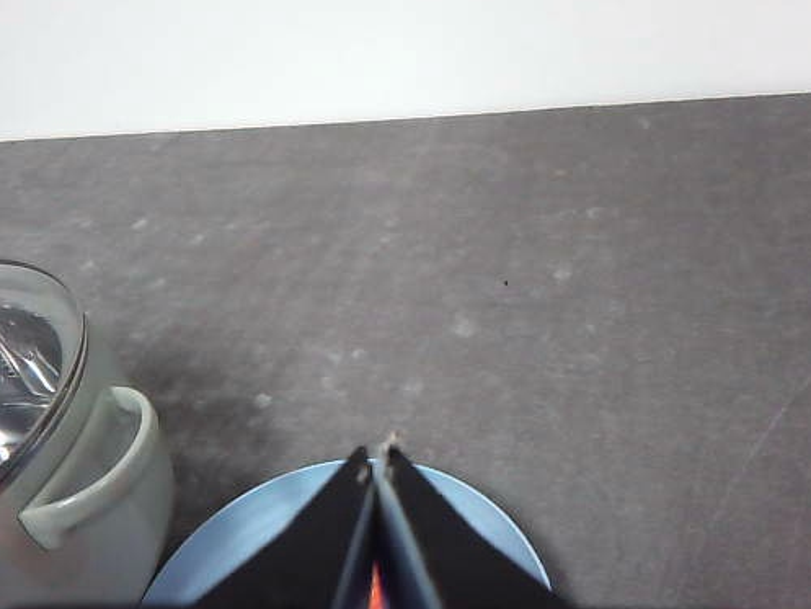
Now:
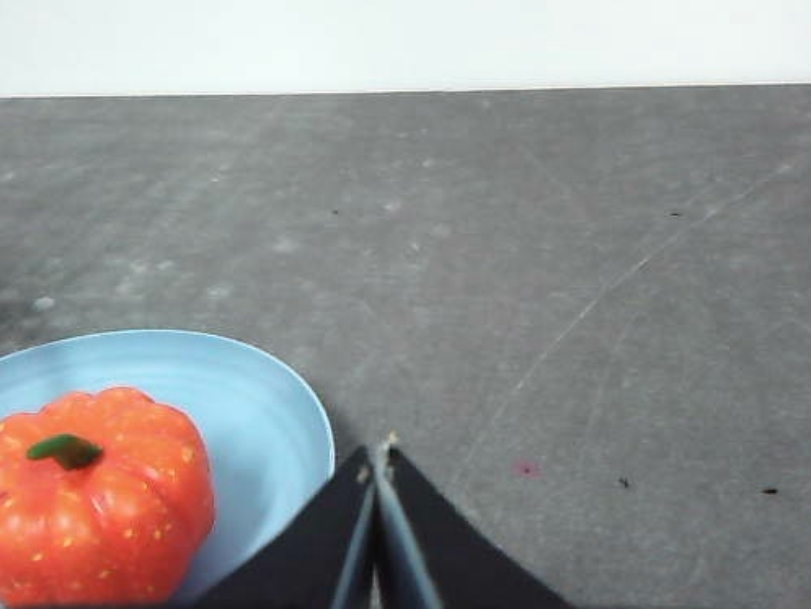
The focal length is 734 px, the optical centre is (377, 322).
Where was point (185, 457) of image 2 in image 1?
out of view
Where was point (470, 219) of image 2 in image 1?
[644, 293]
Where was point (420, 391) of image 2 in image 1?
[618, 517]
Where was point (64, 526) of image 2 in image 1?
out of view
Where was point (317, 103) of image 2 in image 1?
[468, 128]
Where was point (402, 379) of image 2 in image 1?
[599, 502]
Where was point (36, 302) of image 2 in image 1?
[256, 400]
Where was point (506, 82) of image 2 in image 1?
[665, 91]
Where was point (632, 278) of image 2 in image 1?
out of view
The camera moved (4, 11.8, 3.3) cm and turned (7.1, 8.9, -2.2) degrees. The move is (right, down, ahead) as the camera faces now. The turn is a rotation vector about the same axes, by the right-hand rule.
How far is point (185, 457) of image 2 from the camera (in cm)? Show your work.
Match in image 1: out of view, so can't triangulate
Estimated depth ≈ 24.0 cm
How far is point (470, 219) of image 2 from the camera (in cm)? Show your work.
Match in image 1: (644, 293)
Lens distortion: small
With the camera's turn undone = (644, 293) rotated by (-7.1, -8.9, 2.2) degrees = (521, 391)
Shift in y = 391 - 219 = 172 px
Pixels from centre = 391 - 322 = 69 px
Depth = (focal length · move down - pixels from centre · move ahead) / shift = (734 · 11.8 - 69 · 3.3) / 172 = (8661.2 - 227.7) / 172 = 8433.5 / 172 = 49.0 cm
